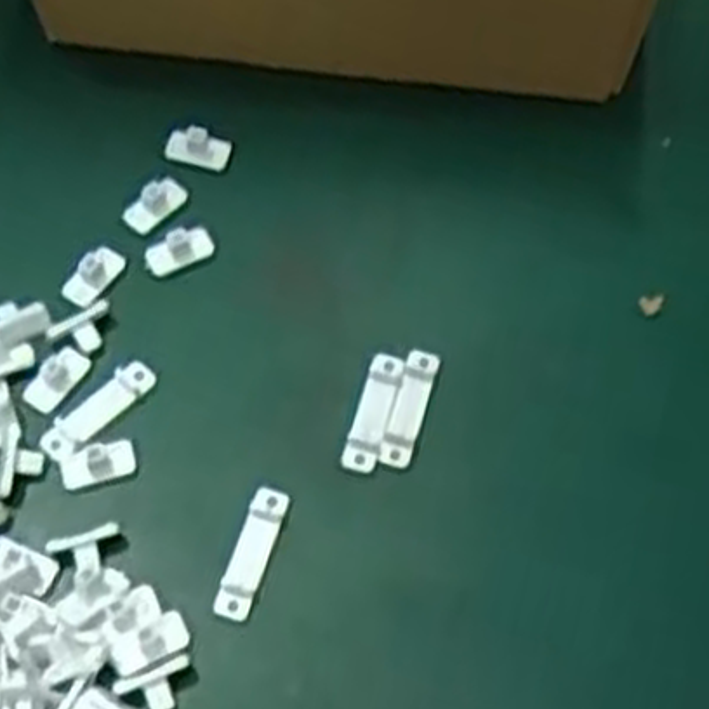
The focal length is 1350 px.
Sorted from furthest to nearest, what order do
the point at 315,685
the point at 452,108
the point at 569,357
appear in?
the point at 452,108 > the point at 569,357 > the point at 315,685

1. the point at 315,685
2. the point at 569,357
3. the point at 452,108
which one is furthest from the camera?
the point at 452,108

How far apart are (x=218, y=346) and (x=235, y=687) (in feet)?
0.326

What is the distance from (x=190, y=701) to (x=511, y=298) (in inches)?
5.86

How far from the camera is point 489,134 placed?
1.475ft

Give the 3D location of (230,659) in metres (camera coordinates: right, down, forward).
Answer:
(-0.033, 0.080, 0.368)

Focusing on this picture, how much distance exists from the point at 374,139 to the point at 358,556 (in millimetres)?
144

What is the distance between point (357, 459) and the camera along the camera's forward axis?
393 millimetres

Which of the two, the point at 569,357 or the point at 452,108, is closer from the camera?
the point at 569,357

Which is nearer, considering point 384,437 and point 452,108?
point 384,437

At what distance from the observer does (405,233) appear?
426 mm

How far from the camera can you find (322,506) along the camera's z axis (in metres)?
0.388

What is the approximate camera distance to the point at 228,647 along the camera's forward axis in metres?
0.370

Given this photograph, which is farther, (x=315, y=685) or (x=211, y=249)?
(x=211, y=249)

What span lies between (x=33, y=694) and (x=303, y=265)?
147 millimetres

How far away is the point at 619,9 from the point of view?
40.8 cm

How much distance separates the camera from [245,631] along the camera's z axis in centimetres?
37.2

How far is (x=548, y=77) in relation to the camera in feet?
1.449

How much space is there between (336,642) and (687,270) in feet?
0.521

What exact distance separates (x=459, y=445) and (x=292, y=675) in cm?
8.0

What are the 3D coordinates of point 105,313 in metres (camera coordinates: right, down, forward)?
(-0.074, -0.012, 0.408)

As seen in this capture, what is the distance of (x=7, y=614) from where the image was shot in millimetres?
362

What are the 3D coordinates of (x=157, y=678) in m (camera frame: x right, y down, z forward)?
(-0.051, 0.083, 0.361)
